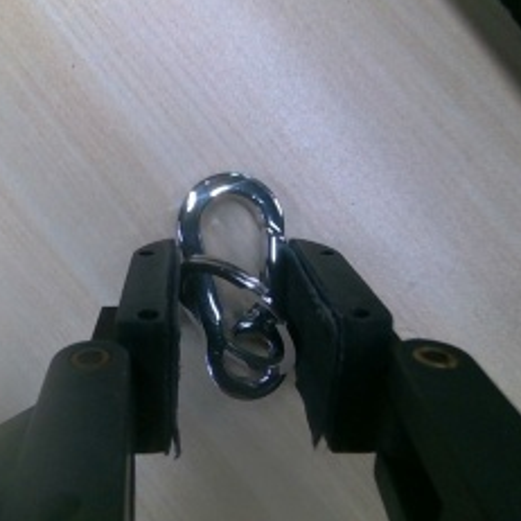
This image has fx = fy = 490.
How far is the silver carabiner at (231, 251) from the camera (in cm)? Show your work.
True size ≈ 4.6 cm
Edge pixels: (231, 174), (231, 393)
Size in pixels = 393 - 174 = 219 px
Depth = focal length × true size / size in pixels = 490 × 4.6 / 219 = 10.3 cm
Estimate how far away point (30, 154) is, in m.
0.114
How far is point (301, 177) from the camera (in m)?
0.110
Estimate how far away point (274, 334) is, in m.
0.093
